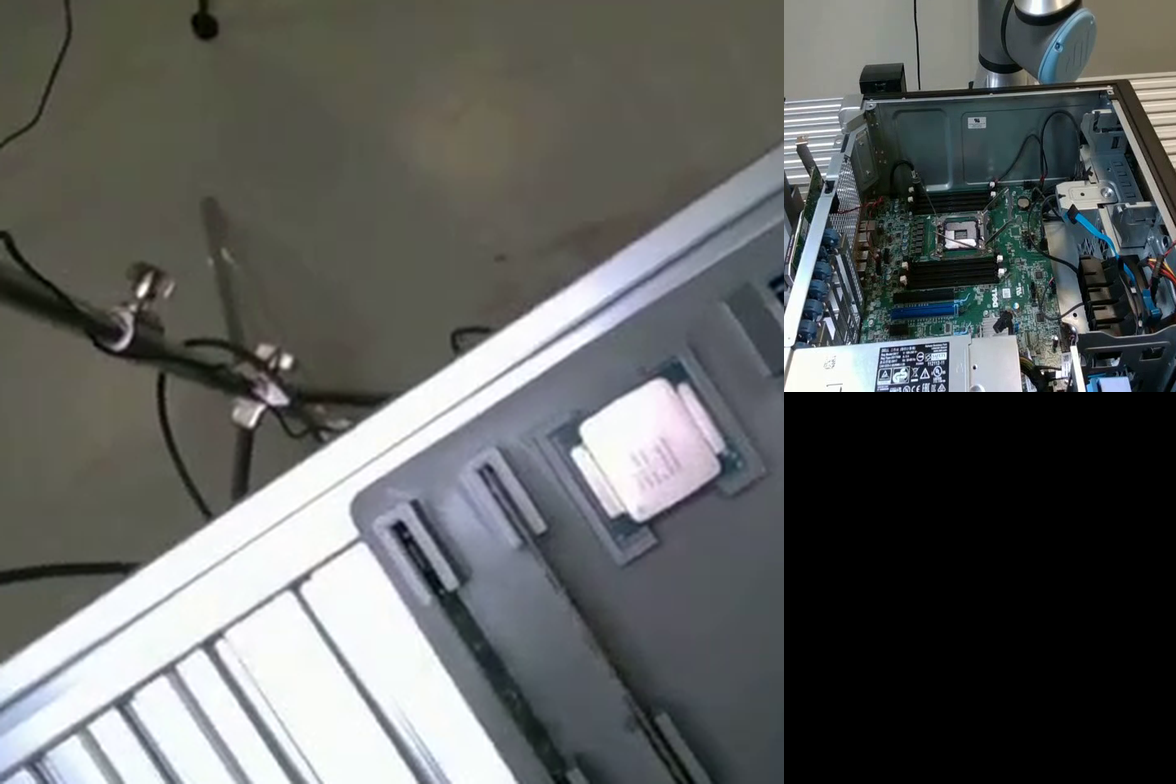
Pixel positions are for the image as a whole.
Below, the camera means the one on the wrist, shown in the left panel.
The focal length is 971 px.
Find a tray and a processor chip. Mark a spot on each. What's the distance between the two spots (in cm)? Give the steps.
Tray: pixel (780, 622), depth: about 35.8 cm
Processor chip: pixel (647, 450), depth: about 34.7 cm
Difference across the image: about 8.1 cm
Depth difference = 35.8 - 34.7 = 1.1 cm
Straight-line distance = sqrt(difference across the image^2 + depth difference^2) = sqrt(8.1^2 + 1.1^2) = 8.2 cm
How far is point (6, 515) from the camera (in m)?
1.22
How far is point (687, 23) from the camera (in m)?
1.25
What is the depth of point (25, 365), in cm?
122.9
